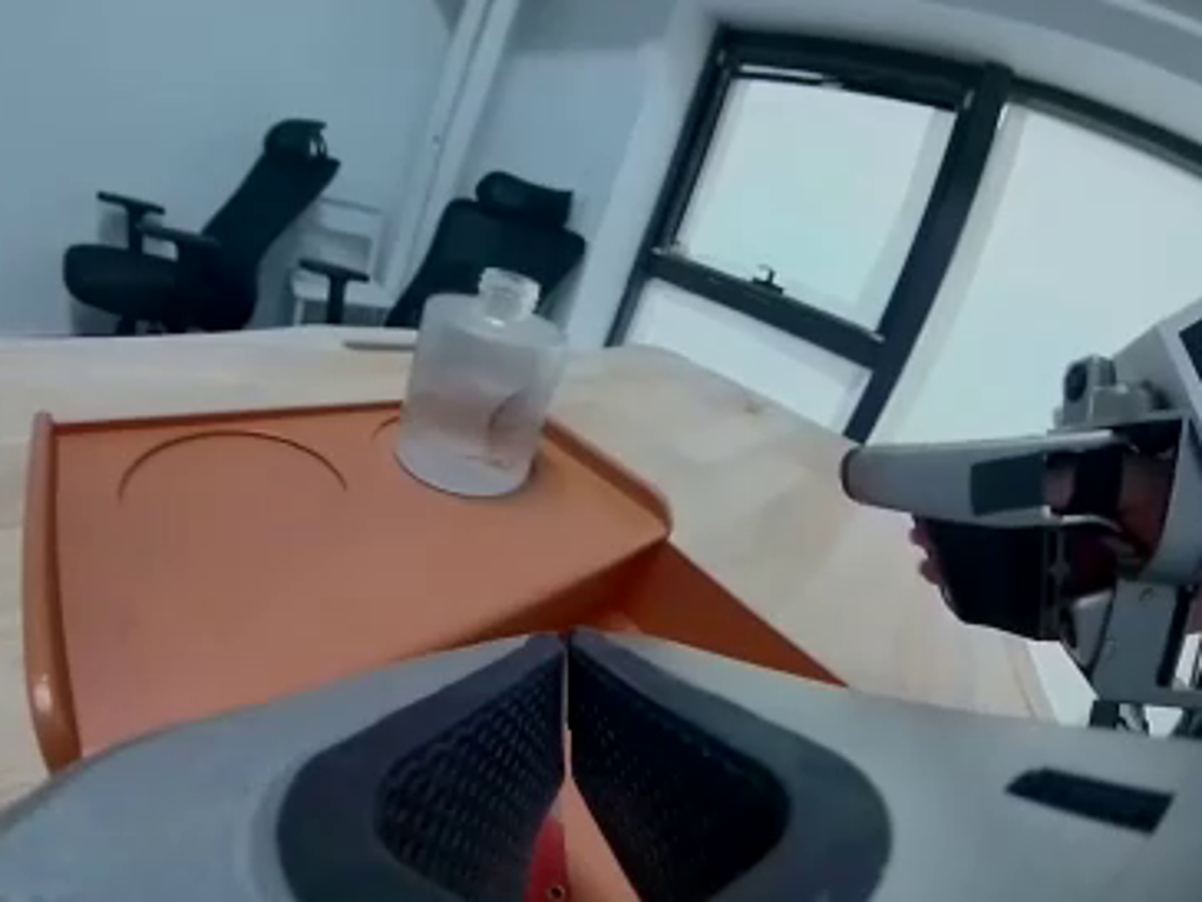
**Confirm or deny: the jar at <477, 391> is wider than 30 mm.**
Yes.

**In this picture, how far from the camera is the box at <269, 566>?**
Depth: 13.6 cm.

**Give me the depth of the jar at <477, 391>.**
Its depth is about 19.1 cm.

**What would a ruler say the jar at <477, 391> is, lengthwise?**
9.3 cm end to end.

